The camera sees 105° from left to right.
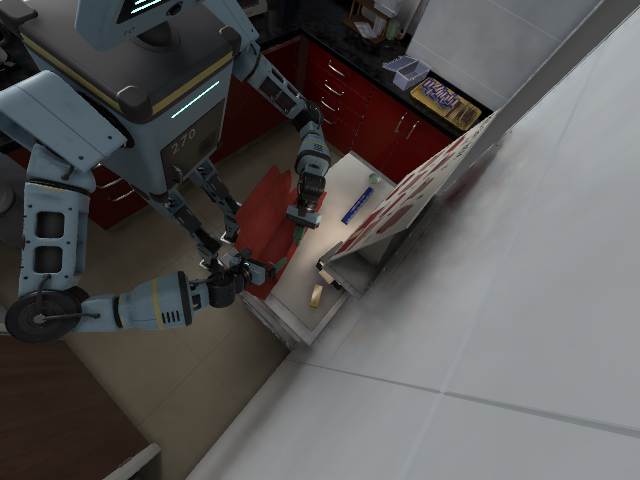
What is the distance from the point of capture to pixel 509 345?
0.110 m

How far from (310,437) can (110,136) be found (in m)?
0.602

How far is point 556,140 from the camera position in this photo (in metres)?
0.252

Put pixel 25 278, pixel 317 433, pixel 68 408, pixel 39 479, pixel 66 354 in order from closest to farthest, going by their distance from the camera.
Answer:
1. pixel 317 433
2. pixel 25 278
3. pixel 39 479
4. pixel 68 408
5. pixel 66 354

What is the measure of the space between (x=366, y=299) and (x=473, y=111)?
1.599 m

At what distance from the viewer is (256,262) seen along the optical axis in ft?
2.377

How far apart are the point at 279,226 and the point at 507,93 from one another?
1552 mm

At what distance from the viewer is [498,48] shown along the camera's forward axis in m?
1.322

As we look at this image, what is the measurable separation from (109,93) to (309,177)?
47.8 centimetres

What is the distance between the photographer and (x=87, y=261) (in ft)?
4.950

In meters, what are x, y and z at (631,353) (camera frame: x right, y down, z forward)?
(0.089, 0.033, 0.070)

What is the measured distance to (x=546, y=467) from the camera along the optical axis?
0.223ft

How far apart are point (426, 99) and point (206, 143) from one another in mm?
1346

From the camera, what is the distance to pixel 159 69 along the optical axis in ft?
1.602

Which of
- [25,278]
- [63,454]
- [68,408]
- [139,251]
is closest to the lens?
[25,278]

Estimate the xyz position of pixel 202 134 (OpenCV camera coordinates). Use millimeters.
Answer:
(-362, -325, 756)

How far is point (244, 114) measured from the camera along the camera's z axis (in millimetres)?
1756

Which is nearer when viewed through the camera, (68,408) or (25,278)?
(25,278)

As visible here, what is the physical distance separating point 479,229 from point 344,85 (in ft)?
5.956

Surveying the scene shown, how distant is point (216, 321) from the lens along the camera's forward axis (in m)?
1.498

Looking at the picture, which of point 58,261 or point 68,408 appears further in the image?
point 68,408

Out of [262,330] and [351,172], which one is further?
[262,330]

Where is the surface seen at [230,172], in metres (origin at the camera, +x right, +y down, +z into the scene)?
(-0.721, -0.544, 1.974)
